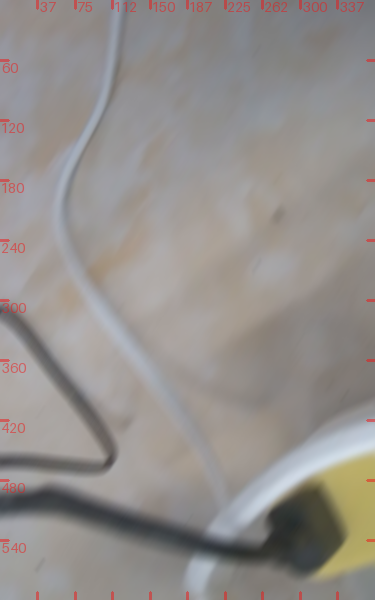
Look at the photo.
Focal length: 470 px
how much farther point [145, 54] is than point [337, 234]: 33 mm
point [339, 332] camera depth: 155 mm
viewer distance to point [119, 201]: 194 mm
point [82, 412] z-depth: 198 mm
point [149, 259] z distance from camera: 188 mm
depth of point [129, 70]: 193 mm
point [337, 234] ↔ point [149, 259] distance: 66 mm
